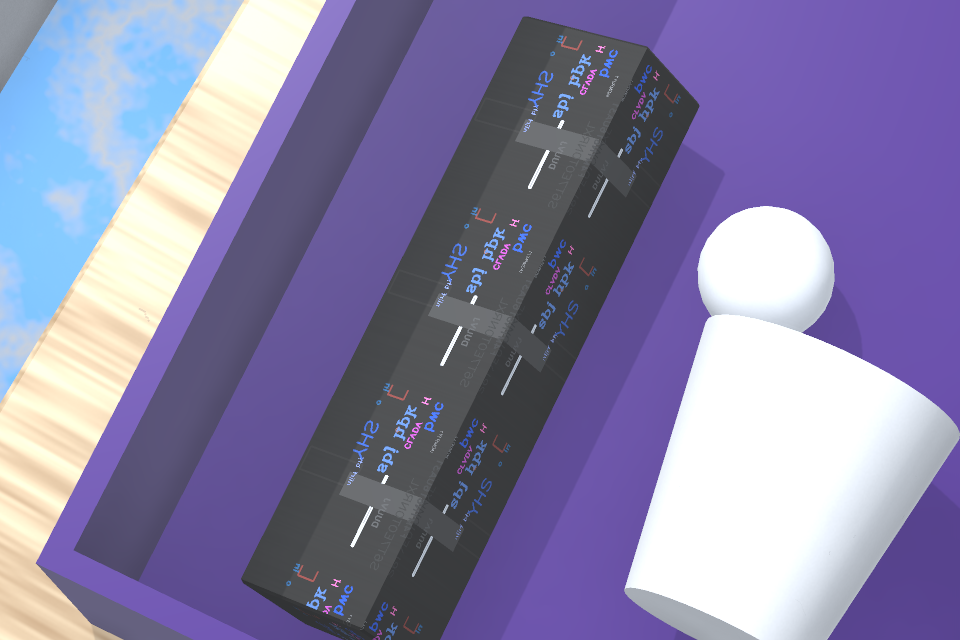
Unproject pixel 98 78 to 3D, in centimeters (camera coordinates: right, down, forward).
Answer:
(-20.4, -12.9, 177.1)

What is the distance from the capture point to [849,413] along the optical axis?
89.9 cm

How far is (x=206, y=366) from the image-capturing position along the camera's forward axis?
915 mm

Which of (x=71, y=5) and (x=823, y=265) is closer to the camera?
(x=823, y=265)

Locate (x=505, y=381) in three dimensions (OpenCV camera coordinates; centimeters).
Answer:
(0.7, 1.7, 93.2)

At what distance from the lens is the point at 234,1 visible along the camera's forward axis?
1780 millimetres

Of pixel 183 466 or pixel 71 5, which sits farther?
pixel 71 5

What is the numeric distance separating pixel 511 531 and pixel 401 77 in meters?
0.14

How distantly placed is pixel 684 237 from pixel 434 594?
0.454 feet

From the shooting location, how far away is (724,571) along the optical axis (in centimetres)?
89.7

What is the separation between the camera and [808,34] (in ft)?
3.29

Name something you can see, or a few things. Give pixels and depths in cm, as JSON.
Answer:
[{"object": "cup", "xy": [780, 485], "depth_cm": 89.8}, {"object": "ball", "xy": [767, 268], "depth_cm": 94.5}]

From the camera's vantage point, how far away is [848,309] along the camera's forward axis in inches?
38.71

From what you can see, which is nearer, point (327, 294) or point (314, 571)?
point (314, 571)

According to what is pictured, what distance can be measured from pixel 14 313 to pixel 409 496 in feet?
2.81

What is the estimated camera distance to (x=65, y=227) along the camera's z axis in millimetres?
1753

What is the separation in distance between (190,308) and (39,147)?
917 mm

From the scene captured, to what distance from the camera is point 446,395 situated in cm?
92.7
